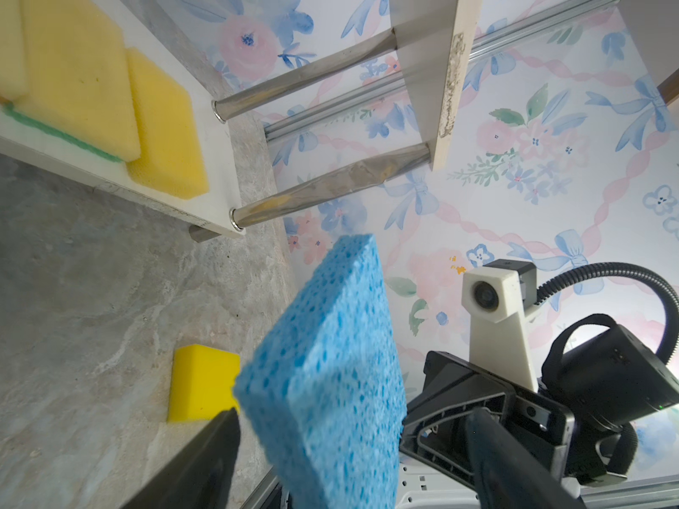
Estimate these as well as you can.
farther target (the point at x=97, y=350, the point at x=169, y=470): point at x=97, y=350
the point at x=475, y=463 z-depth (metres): 0.08
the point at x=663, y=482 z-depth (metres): 0.55
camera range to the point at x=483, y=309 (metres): 0.20
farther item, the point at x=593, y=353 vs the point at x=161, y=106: point at x=161, y=106
